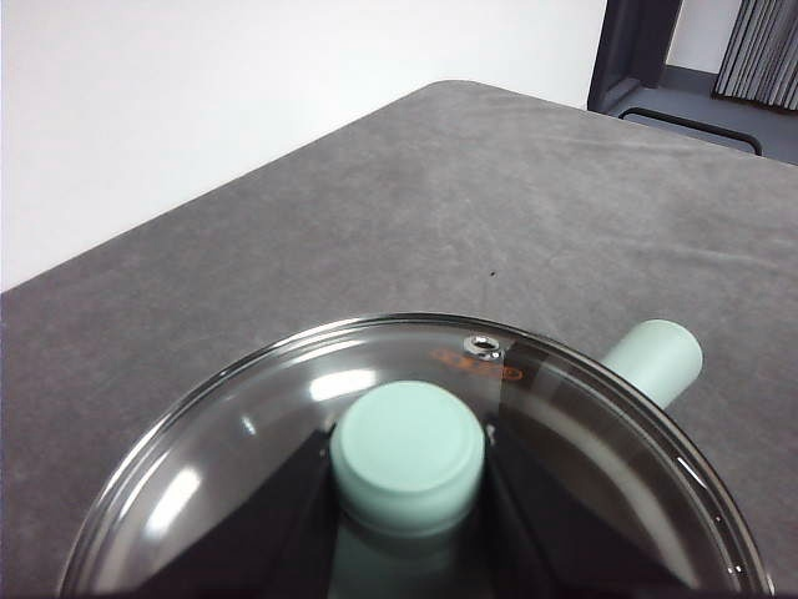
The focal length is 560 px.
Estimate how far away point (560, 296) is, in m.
0.444
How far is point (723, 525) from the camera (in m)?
0.140
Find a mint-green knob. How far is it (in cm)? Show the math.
Location: (408, 442)
Edge pixels: (407, 381), (407, 535)
Size in pixels = 535 - 381 = 154 px
Physical size ≈ 3.2 cm
Depth = focal length * physical size / size in pixels = 560 * 3.2 / 154 = 11.6 cm
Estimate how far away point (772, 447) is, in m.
0.340
